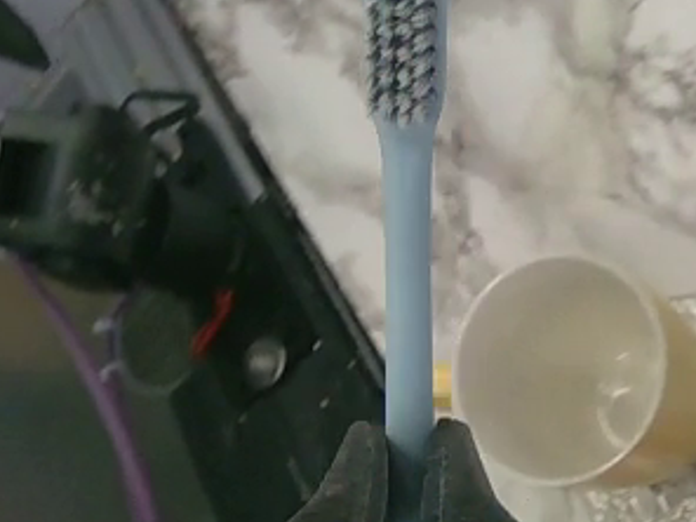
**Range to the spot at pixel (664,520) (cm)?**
36.8 centimeters

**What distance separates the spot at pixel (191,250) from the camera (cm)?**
53.1 centimeters

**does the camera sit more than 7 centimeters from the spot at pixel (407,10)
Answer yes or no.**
yes

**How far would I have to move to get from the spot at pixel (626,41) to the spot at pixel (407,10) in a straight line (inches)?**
14.3 inches

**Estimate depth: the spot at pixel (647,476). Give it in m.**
0.314 meters

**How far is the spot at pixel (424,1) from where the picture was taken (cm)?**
10.8 centimeters

